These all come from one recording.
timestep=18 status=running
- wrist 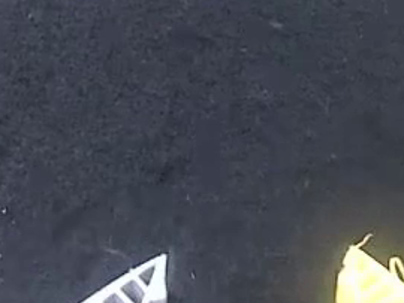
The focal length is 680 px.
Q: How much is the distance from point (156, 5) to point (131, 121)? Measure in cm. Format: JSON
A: {"result_cm": 5.0}
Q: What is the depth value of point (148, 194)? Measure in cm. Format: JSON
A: {"result_cm": 20.0}
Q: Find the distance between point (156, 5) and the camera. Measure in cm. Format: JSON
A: {"result_cm": 23.9}
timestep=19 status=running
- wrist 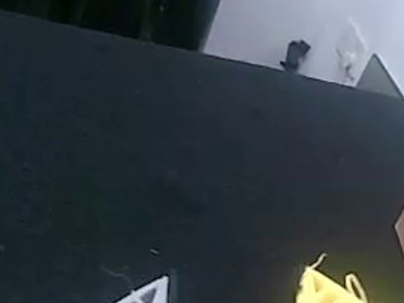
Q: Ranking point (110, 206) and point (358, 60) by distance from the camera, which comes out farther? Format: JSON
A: {"result": "point (358, 60)"}
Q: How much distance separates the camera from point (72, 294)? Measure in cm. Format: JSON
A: {"result_cm": 27.1}
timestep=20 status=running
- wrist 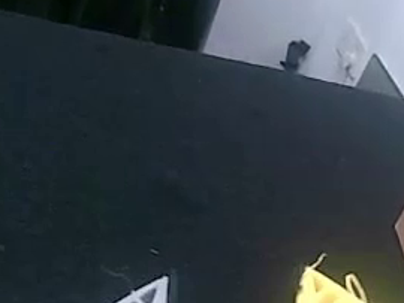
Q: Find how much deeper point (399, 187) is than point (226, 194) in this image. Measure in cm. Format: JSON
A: {"result_cm": 5.9}
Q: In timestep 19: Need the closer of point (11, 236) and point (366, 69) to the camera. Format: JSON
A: {"result": "point (11, 236)"}
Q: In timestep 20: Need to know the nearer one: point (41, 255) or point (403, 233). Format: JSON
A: {"result": "point (41, 255)"}
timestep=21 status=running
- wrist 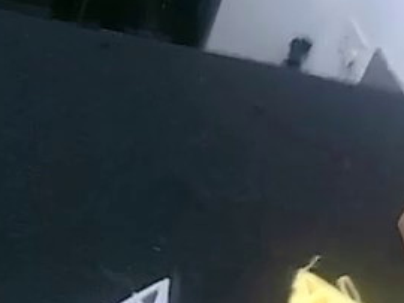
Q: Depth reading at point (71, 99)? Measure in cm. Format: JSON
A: {"result_cm": 37.1}
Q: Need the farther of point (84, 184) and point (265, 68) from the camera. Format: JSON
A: {"result": "point (265, 68)"}
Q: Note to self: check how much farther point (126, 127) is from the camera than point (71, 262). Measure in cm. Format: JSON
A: {"result_cm": 8.6}
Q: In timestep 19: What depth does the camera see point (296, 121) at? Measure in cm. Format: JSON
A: {"result_cm": 43.4}
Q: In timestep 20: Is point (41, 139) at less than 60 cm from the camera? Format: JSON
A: {"result": true}
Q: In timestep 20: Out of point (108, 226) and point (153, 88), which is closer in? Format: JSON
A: {"result": "point (108, 226)"}
